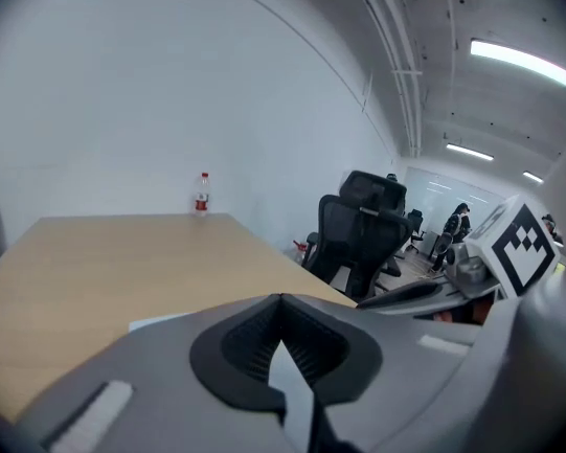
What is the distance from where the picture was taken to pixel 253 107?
2.595 ft

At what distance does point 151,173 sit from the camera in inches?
22.93

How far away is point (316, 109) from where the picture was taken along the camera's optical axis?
3.720 ft

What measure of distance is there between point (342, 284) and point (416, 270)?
11.161ft

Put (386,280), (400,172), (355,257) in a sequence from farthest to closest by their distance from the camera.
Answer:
(400,172) → (386,280) → (355,257)

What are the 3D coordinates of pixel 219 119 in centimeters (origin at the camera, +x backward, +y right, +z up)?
(-69.9, -33.8, 56.3)

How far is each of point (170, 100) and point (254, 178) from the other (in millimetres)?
649

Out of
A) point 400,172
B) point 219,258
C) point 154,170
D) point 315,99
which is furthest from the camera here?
point 400,172

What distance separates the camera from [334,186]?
5.803 feet

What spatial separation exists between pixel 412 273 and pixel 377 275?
9.356ft

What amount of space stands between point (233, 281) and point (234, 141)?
764mm

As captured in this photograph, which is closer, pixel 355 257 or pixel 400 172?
pixel 355 257

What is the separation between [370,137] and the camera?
6.871ft

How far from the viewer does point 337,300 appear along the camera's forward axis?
439mm

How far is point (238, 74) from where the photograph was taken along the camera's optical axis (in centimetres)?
63.9

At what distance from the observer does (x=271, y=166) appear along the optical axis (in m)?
1.06

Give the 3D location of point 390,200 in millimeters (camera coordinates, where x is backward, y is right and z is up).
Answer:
(-708, 549, 129)

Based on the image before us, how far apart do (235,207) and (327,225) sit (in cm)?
58.7

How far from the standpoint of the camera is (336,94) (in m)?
1.23

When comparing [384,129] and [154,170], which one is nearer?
[154,170]

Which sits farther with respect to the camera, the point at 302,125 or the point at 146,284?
the point at 302,125

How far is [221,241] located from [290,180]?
32.24 inches

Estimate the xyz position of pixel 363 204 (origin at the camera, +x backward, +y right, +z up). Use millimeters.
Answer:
(-746, 409, 109)
